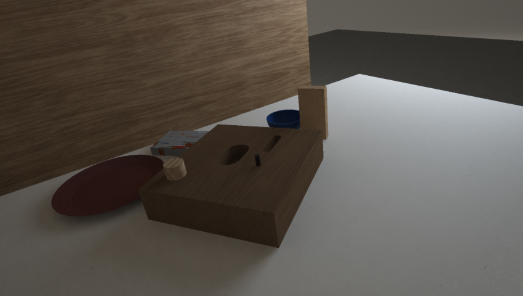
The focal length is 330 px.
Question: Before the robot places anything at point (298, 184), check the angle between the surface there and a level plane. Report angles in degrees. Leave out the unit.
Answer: 90

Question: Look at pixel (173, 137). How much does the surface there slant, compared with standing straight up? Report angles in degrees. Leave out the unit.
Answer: 90

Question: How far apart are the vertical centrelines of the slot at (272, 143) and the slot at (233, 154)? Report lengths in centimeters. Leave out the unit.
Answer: 6.3

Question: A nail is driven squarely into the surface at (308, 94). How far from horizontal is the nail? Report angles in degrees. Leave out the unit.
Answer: 0

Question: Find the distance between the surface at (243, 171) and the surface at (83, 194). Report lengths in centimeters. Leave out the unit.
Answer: 28.6

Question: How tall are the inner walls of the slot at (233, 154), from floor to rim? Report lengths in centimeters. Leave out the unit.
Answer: 2.6

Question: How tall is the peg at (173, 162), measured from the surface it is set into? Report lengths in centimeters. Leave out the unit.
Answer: 2.0

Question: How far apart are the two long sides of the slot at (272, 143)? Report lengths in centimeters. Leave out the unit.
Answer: 1.3

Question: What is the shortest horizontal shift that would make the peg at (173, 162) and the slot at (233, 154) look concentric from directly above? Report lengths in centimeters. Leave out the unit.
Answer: 8.9

